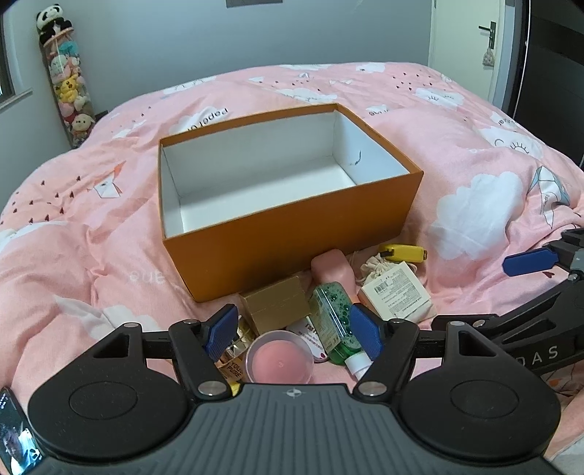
Q: Find a pink quilt. Give the pixel, then the depth in inches. Don't guess: give not visible if it isn't shown.
A: (475, 153), 12.2 in
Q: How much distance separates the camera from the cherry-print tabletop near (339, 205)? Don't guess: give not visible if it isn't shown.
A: not visible
Q: Where in the image do you see a door, and how far from the camera (in inches)? Don't guess: give not visible if it isn't shown.
A: (463, 44), 60.8 in
